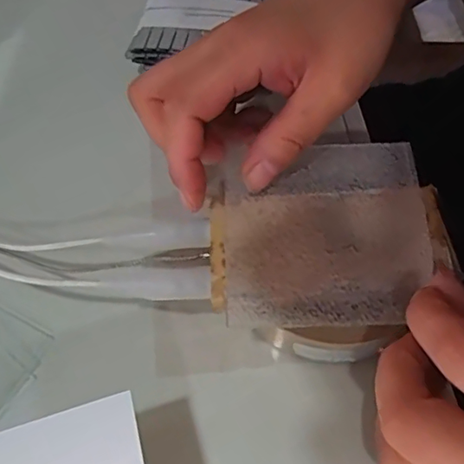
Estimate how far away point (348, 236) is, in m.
0.243
